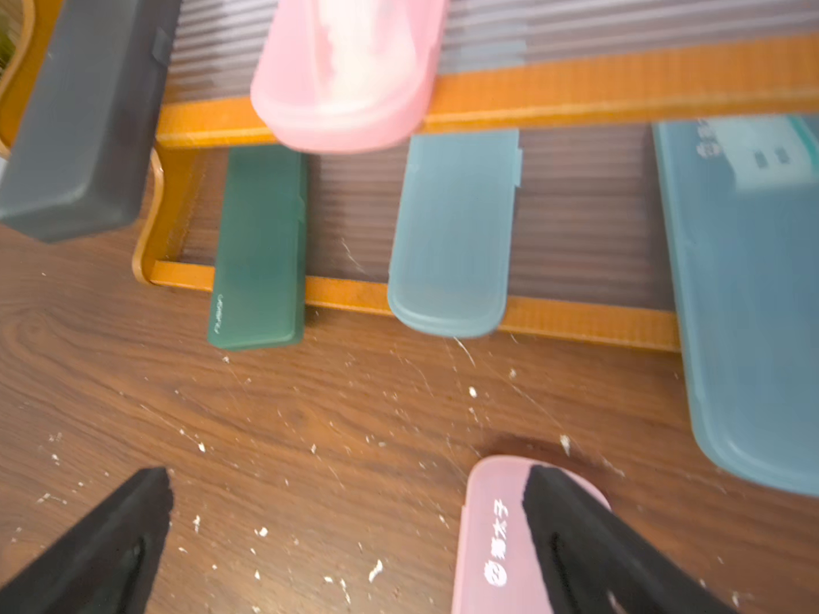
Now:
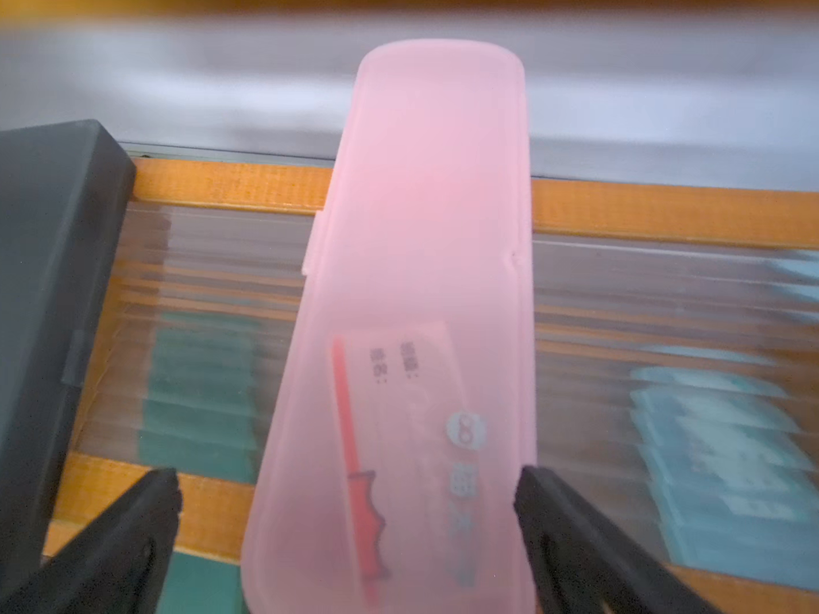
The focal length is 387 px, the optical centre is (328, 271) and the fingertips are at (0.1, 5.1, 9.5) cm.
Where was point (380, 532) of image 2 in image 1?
[331, 53]
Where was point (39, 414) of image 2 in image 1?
[142, 73]
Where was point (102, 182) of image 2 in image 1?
out of view
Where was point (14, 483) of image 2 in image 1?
[132, 103]
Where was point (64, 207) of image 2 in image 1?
out of view
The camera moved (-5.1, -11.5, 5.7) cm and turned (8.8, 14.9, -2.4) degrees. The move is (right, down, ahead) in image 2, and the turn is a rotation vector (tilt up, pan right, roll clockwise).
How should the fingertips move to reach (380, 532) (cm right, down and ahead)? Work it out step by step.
Same point in image 1: (331, 53)
Lens distortion: small, but non-square pixels can throw off triangulation
Estimated depth ≈ 10.2 cm
Right of the camera ≈ 1.3 cm
Down from the camera ≈ 6.4 cm
Offset = (right, down, depth) - fingertips = (1.3, 6.4, 10.2) - (0.1, 5.1, 9.5) = (1.2, 1.3, 0.7) cm
Is that point where the fingertips would close? maybe
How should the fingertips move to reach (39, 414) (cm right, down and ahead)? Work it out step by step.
Same point in image 1: (142, 73)
Lens distortion: small, but non-square pixels can throw off triangulation
Estimated depth ≈ 12.2 cm
Right of the camera ≈ -9.2 cm
Down from the camera ≈ 4.2 cm
Offset = (right, down, depth) - fingertips = (-9.2, 4.2, 12.2) - (0.1, 5.1, 9.5) = (-9.3, -0.9, 2.7) cm
Is that point where the fingertips would close? no
